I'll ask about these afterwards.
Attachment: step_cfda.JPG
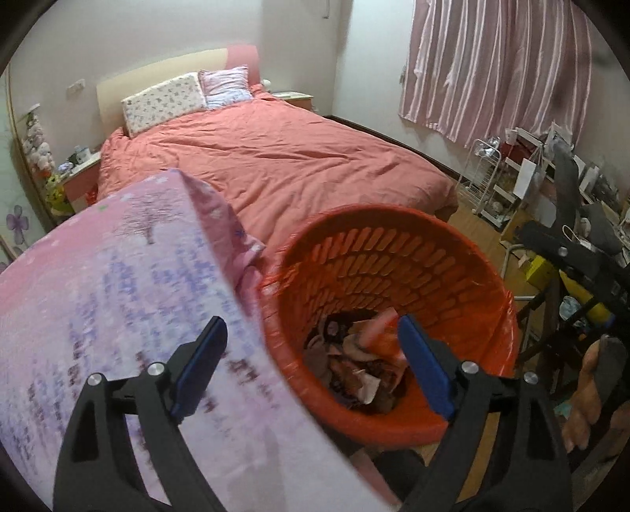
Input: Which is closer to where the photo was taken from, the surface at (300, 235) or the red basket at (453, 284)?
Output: The surface at (300, 235), it seems.
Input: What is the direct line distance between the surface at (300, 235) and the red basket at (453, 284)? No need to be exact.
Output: Around 22 centimeters.
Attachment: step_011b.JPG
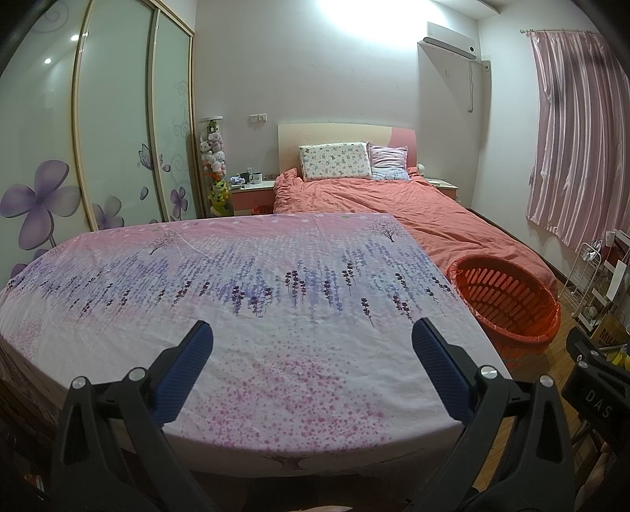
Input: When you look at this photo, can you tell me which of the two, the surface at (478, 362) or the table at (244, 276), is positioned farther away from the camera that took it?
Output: The table at (244, 276), I'd say.
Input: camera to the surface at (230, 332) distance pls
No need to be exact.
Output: Its depth is about 29 centimeters.
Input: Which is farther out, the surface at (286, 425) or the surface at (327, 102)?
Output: The surface at (327, 102).
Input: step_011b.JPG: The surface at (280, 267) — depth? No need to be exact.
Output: I'd say 42 centimeters.
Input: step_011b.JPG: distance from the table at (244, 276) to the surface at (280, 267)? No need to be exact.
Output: 6 centimeters
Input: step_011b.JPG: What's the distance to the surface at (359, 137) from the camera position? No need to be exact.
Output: The camera is 220 centimeters from the surface at (359, 137).
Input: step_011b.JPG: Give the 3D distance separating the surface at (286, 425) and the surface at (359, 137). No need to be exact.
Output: I'd say 248 centimeters.
